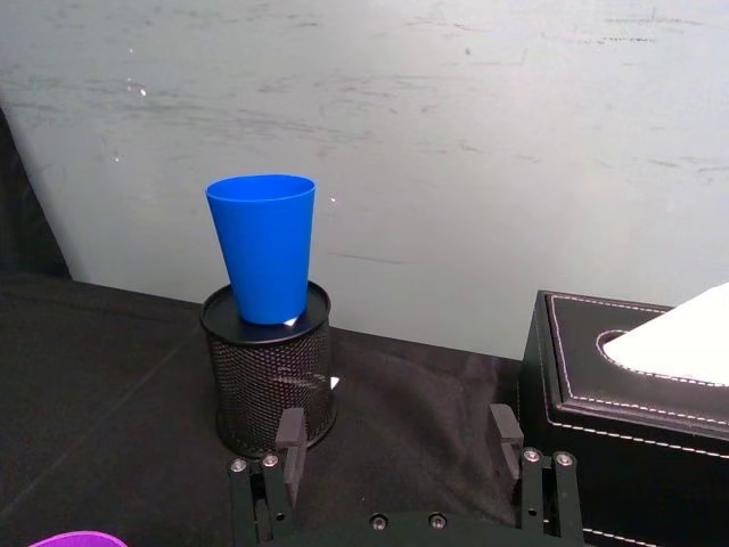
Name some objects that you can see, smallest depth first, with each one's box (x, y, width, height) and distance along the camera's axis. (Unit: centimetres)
1. black leather tissue box: [517, 292, 212, 254]; 21.4 cm
2. blue plastic cup: [206, 174, 110, 151]; 24.0 cm
3. white tissue: [604, 283, 125, 102]; 24.1 cm
4. black mesh pen holder: [200, 281, 135, 176]; 26.8 cm

